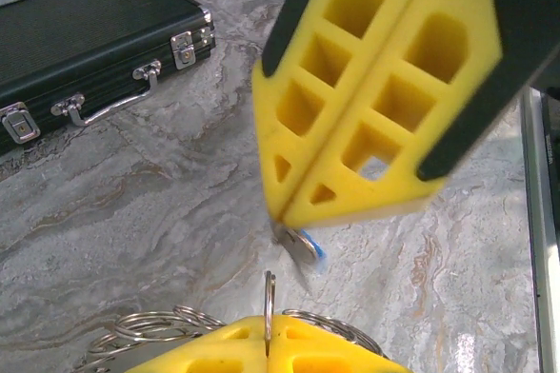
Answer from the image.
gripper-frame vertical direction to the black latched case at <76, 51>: up
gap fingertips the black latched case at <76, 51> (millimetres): 399
